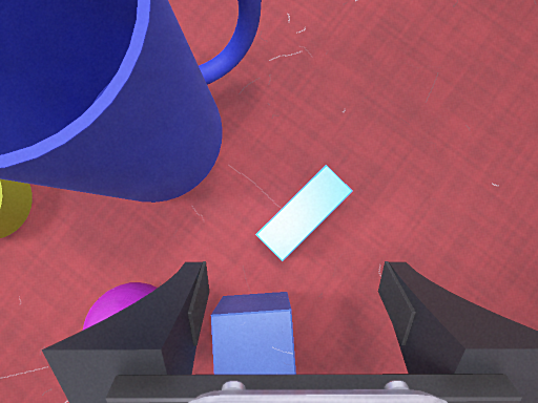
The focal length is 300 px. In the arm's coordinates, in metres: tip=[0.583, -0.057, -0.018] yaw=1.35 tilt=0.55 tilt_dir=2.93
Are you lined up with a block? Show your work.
Block: at (304, 213)
Where the gripper would land: (285, 256)
Offset right in the picture ≈ 0.009 m
Offset up in the picture ≈ 0.024 m
Picture right, in the arm's axes = (cos(yaw), sin(yaw)) = (cos(1.35), sin(1.35)) = (0.219, 0.976)
Picture up, in the arm's axes = (-sin(yaw), cos(yaw)) = (-0.976, 0.219)
Move = offset right * picture right + offset up * picture up = 0.009 * (0.219, 0.976) + 0.024 * (-0.976, 0.219) = (-0.021, 0.014) m
Goal = tip + move = (0.583, -0.057) + (-0.021, 0.014) = (0.562, -0.043) m
Length of the move = sqrt((-0.021)^2 + 0.014^2) = 0.025 m
Lined up (within 0.02 m)? 0.025 >= 0.02, so no
